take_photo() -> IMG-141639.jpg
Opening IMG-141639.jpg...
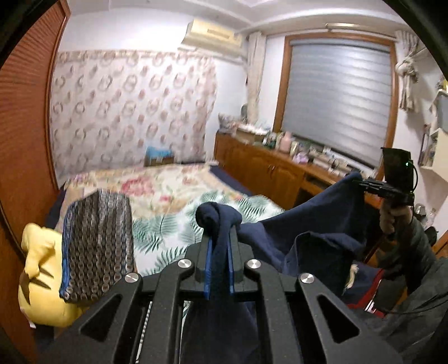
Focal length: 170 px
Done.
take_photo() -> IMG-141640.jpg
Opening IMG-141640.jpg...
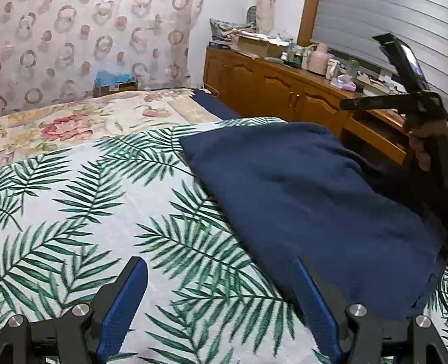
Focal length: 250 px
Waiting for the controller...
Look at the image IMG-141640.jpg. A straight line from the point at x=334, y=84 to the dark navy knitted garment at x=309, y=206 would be 136 centimeters long.
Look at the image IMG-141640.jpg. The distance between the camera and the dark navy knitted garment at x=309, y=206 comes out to 25 centimeters.
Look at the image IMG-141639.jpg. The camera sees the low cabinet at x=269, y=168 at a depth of 179 centimeters.
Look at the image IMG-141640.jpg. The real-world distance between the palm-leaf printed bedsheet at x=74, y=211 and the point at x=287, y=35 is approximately 206 centimeters.
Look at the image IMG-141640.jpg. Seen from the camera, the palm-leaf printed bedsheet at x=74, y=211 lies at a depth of 20 centimeters.
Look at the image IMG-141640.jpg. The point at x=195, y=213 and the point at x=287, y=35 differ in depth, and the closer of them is the point at x=195, y=213.
